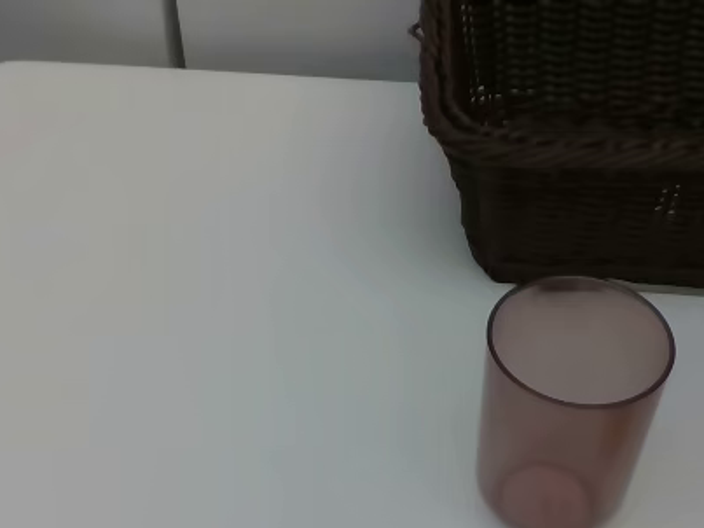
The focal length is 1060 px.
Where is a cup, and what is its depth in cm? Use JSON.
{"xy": [582, 350], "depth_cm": 43.5}
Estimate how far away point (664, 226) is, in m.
0.511
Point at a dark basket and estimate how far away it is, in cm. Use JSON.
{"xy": [589, 121], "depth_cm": 64.9}
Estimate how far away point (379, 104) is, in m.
0.668
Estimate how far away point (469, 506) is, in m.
0.470
